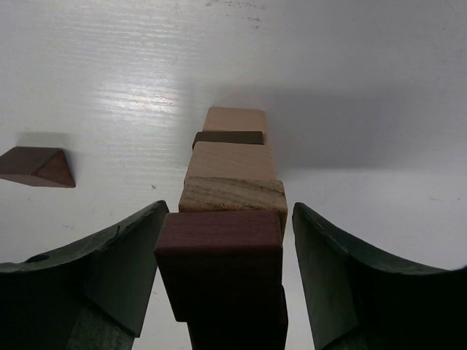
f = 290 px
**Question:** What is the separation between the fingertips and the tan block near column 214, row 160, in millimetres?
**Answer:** 54mm

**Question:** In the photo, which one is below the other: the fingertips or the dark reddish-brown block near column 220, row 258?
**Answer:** The dark reddish-brown block near column 220, row 258

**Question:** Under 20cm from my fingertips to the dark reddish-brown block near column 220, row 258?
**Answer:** Yep

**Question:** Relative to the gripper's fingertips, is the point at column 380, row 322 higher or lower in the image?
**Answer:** Lower

